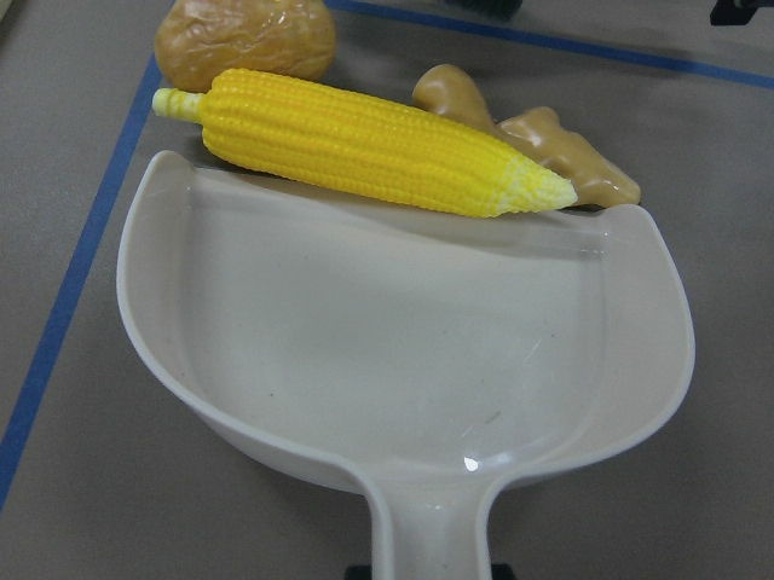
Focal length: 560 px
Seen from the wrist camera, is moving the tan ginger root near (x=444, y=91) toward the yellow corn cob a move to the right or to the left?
left

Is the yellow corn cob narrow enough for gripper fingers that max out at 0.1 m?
yes

